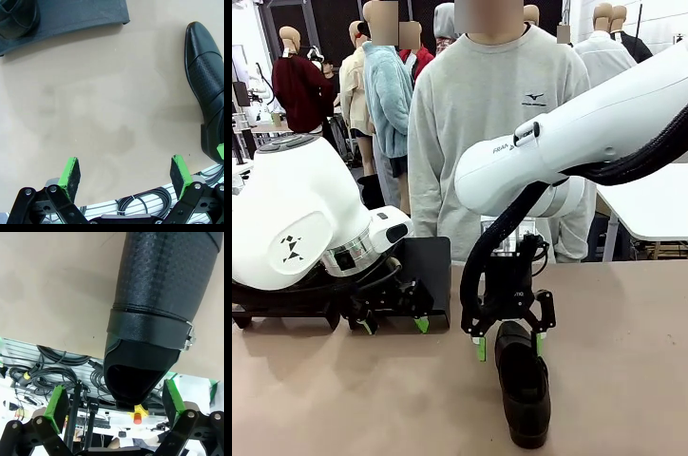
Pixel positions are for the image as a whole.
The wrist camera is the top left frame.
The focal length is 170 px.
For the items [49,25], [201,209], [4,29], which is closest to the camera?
[201,209]

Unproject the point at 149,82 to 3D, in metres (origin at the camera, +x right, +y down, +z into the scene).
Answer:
(0.066, -0.053, 0.287)

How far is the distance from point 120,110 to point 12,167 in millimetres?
239

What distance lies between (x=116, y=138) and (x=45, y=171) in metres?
0.148

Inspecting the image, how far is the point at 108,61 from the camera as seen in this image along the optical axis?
0.275 meters

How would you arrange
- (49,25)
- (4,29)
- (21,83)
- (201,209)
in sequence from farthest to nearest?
(21,83)
(49,25)
(4,29)
(201,209)

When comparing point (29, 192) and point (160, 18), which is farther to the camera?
point (160, 18)

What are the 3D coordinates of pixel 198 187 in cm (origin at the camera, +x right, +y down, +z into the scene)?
(5.2, 4.6, 8.5)

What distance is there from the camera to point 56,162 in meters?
0.287

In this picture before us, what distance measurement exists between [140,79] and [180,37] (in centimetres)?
12.0

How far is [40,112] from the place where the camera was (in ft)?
0.899

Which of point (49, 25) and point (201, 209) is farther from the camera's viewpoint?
point (49, 25)

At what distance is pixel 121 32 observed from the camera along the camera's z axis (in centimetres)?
27.1

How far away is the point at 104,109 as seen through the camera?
285mm

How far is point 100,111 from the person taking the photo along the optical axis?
28.5cm

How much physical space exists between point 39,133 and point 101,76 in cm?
14.8

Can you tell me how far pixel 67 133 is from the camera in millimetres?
283

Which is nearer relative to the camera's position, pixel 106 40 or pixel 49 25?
pixel 49 25

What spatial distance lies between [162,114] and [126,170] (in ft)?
0.407

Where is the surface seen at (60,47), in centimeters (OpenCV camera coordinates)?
(-8.7, -10.9, 26.4)

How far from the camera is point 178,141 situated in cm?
30.7

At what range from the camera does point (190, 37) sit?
261mm

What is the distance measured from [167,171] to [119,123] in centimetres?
14.2
